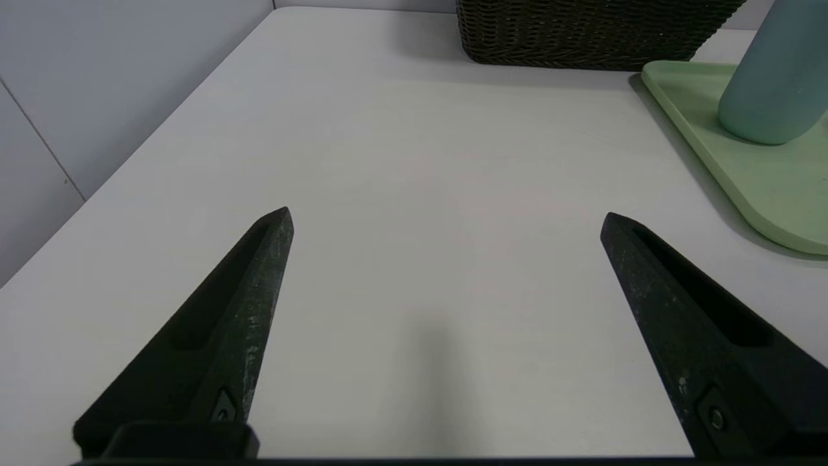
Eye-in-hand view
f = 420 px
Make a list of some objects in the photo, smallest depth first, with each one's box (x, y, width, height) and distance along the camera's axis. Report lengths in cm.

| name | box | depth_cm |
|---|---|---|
| green tray | [642, 61, 186, 194] | 28.9 |
| blue cup | [719, 0, 109, 144] | 30.5 |
| dark brown wicker basket | [457, 0, 288, 71] | 40.1 |

